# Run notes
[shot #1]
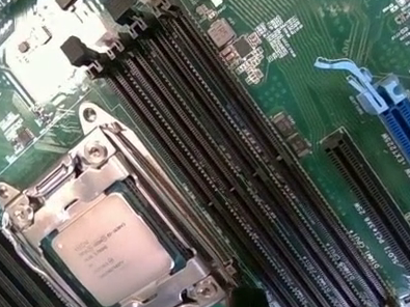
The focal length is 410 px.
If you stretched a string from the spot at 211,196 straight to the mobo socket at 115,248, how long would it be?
46 mm.

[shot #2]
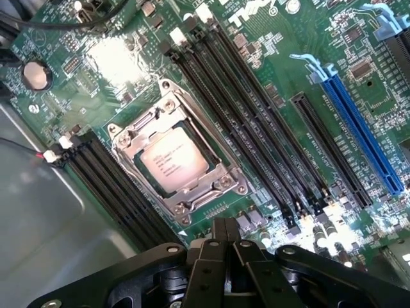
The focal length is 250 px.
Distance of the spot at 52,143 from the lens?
215 mm.

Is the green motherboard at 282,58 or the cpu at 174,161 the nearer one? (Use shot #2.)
The green motherboard.

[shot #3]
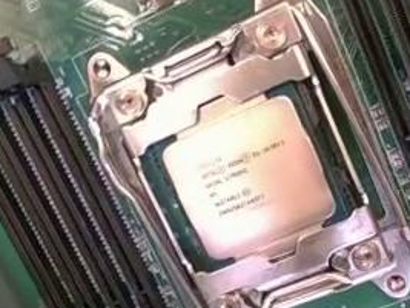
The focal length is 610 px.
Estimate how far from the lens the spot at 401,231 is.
175 mm.

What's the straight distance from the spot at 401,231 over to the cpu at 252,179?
47 mm.

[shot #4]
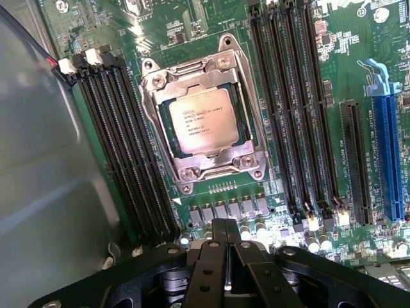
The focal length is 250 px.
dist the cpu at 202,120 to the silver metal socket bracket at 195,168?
37 mm.

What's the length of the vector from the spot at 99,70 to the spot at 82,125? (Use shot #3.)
18 mm.

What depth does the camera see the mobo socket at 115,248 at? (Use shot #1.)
163 mm.

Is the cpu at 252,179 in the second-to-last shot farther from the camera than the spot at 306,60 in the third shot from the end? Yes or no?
Yes.

